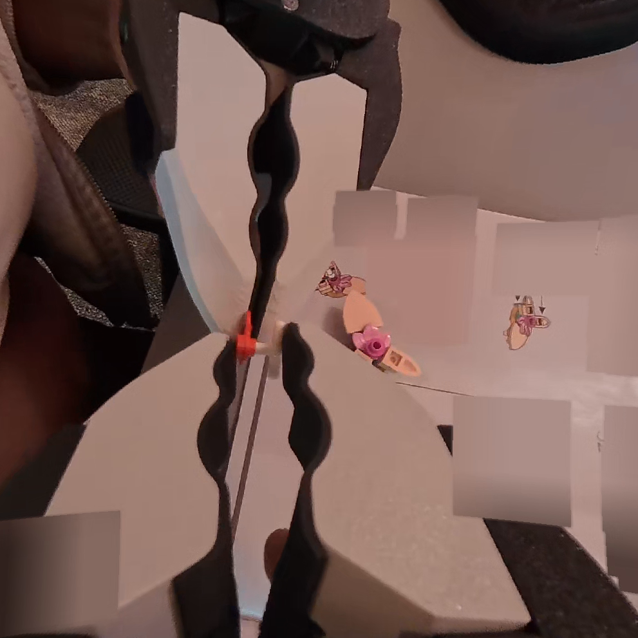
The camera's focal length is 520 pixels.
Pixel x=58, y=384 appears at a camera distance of 21.9 centimeters.
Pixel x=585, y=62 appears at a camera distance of 33.4 centimeters.
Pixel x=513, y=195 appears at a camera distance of 27.8 centimeters.
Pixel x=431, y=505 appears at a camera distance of 7.8 centimeters.
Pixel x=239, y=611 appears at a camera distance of 16.5 centimeters.
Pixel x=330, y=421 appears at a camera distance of 9.4 centimeters.
